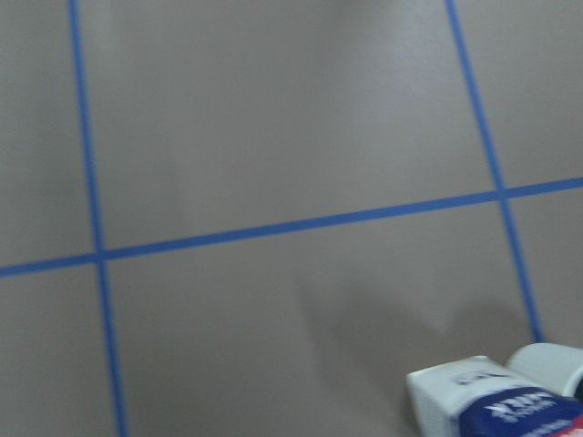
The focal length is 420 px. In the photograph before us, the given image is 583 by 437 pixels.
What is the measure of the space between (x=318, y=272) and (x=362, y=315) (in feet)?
0.19

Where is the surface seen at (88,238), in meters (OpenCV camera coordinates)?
(-0.199, 0.017, 0.416)

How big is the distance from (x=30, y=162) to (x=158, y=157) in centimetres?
13.0

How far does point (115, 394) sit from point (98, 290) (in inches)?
3.86

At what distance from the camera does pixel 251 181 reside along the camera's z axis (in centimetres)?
41.9

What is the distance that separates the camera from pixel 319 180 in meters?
0.42

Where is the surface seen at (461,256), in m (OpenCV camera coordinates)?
(0.162, 0.034, 0.406)

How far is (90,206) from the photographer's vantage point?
420 mm

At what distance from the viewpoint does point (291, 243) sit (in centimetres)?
41.1

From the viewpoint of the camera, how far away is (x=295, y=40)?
43.8cm

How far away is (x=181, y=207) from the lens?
1.370 ft

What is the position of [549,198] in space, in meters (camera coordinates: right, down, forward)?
(0.251, -0.021, 0.411)

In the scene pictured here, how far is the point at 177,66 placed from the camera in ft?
1.44

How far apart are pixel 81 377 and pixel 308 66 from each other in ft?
1.23

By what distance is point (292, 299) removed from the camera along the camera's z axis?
1.324 ft

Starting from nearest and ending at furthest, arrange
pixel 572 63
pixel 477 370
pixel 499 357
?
pixel 477 370
pixel 499 357
pixel 572 63

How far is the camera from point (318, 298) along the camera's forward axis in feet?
1.32

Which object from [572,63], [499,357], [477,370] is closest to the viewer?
[477,370]

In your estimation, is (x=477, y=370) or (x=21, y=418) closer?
(x=477, y=370)

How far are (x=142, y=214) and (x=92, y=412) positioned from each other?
7.53 inches

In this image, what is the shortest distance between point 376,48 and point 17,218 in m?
0.40

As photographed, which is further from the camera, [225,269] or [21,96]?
[21,96]
